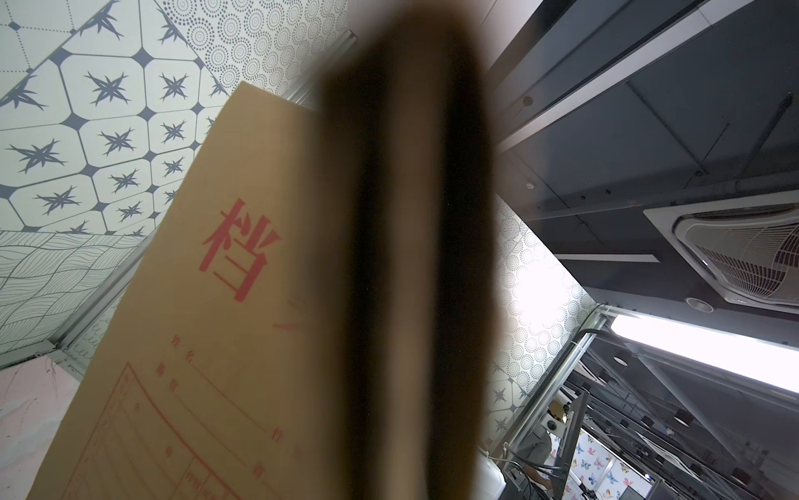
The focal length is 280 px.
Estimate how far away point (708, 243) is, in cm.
182.1
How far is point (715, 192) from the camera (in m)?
1.648
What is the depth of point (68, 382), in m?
0.549
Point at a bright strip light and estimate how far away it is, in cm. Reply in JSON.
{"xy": [656, 332], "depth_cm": 66.6}
